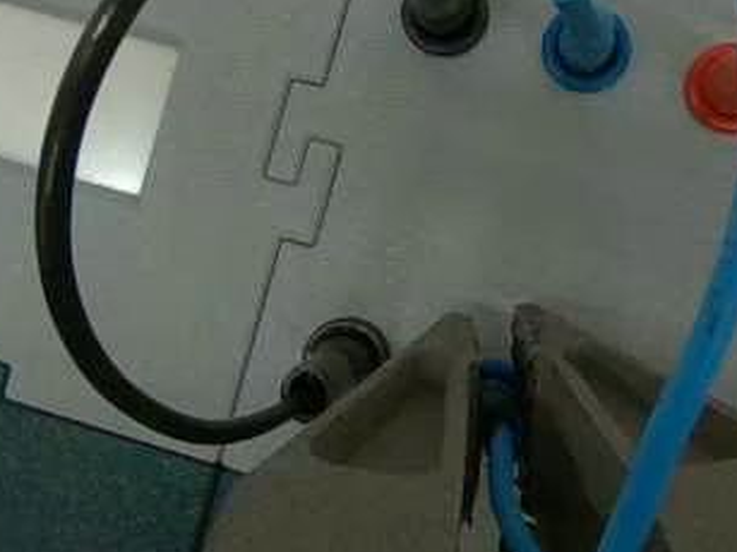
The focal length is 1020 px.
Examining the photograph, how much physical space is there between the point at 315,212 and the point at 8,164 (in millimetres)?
52

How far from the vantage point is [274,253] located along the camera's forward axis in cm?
16.3

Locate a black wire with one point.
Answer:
(56,190)

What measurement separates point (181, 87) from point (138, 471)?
61 mm

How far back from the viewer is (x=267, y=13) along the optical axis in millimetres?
161

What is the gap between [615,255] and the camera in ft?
0.51

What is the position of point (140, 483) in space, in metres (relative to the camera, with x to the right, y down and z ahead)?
(-0.036, 0.032, 0.168)

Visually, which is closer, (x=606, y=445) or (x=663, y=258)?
(x=606, y=445)

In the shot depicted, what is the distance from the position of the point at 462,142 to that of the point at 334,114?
0.81 inches

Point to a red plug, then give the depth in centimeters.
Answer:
(721, 80), 14.9 centimeters

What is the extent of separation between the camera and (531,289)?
0.516 ft

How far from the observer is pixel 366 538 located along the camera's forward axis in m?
0.08

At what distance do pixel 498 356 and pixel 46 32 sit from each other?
90 millimetres

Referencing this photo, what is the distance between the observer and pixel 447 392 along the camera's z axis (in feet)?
0.35

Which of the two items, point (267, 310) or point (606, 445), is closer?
point (606, 445)

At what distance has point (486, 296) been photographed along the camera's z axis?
15.8 cm

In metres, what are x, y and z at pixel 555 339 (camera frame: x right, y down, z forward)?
(0.023, 0.007, 0.123)

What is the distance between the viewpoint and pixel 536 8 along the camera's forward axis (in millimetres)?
155
